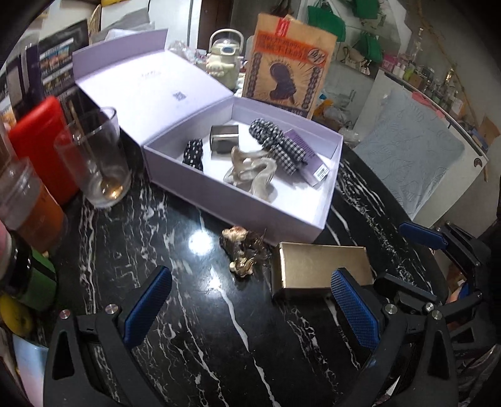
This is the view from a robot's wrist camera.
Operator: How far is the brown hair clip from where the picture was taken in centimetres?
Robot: 16.7 cm
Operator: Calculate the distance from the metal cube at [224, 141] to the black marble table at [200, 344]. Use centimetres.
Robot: 25.6 cm
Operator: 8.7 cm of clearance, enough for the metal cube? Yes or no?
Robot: yes
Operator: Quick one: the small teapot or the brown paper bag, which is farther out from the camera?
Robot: the small teapot
